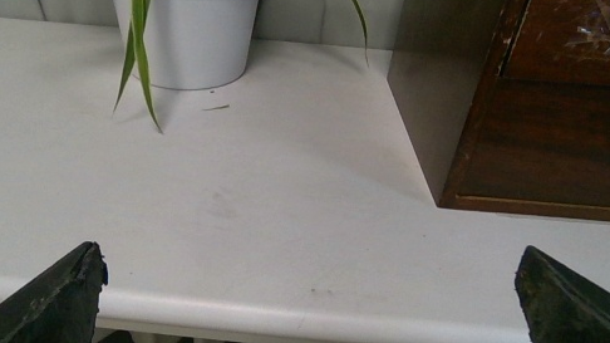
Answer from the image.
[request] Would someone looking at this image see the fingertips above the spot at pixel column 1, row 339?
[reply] yes
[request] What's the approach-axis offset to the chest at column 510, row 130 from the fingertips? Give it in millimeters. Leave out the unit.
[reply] 248
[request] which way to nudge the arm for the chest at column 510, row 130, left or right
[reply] right
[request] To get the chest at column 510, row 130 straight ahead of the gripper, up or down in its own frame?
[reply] down
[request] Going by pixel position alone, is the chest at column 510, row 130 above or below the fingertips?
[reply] above
